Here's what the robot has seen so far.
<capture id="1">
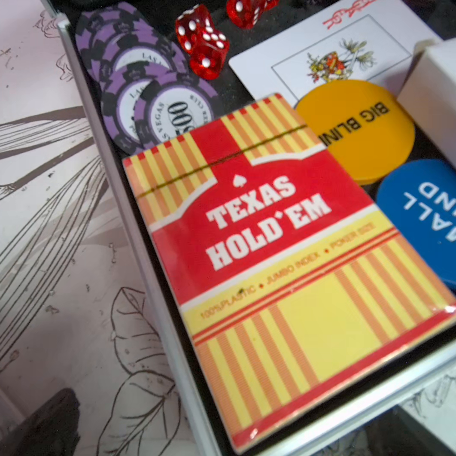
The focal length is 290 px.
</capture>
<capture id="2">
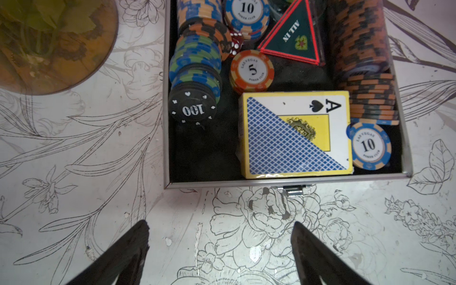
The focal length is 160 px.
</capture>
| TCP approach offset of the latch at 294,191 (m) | 0.032 |
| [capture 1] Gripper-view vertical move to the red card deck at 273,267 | up |
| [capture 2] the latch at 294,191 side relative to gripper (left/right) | right |
